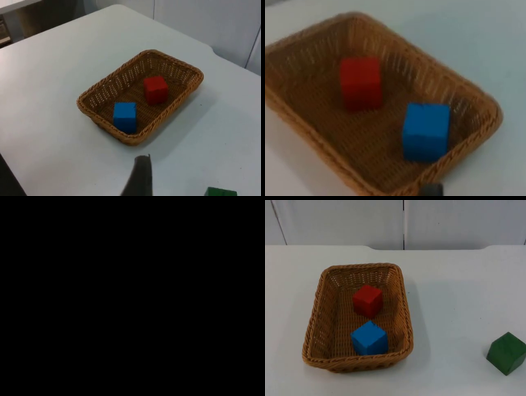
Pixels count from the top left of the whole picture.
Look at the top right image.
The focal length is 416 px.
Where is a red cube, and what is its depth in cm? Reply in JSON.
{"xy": [360, 83], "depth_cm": 50.7}
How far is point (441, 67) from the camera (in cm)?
53.1
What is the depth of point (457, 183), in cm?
48.0
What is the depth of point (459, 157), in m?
0.432
